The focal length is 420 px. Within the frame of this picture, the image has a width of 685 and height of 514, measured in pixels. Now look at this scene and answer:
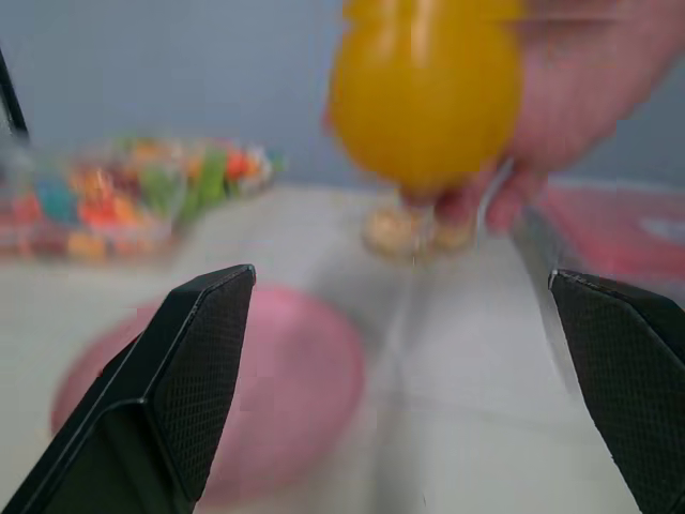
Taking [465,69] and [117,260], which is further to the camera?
[117,260]

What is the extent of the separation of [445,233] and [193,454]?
1.507 feet

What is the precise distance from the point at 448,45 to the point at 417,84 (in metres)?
0.012

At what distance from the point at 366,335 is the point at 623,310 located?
282 mm

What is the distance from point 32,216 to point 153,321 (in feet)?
1.553

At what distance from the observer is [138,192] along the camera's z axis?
48.3 centimetres

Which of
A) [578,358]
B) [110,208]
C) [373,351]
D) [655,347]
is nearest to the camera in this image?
[655,347]

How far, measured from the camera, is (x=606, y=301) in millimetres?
79

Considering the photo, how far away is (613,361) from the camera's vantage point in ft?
0.249

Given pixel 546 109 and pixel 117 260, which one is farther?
pixel 117 260

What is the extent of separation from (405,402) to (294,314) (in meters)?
0.113

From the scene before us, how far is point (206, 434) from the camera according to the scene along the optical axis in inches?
2.83

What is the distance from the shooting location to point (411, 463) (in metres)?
0.246

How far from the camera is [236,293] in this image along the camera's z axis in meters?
0.088

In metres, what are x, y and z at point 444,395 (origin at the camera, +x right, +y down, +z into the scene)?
(0.074, 0.096, 0.292)

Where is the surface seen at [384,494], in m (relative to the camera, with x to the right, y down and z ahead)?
(0.026, 0.130, 0.229)

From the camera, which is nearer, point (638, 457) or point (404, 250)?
point (638, 457)

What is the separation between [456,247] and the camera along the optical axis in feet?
1.568

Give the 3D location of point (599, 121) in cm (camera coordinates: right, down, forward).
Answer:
(9.2, -4.7, 14.6)

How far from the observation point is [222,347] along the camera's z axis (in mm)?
80

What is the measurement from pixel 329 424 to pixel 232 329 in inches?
7.48

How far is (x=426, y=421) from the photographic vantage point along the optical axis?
0.892 ft

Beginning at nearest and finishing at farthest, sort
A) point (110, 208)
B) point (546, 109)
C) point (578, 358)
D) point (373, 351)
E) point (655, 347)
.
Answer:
point (655, 347)
point (578, 358)
point (546, 109)
point (373, 351)
point (110, 208)
